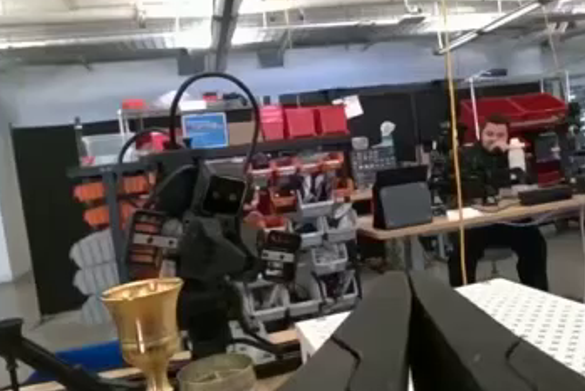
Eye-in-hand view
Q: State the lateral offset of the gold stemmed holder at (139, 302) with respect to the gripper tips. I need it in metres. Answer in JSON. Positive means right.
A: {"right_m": -0.094}
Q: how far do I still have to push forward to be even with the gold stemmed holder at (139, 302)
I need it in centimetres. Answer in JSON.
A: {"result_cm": 8.8}
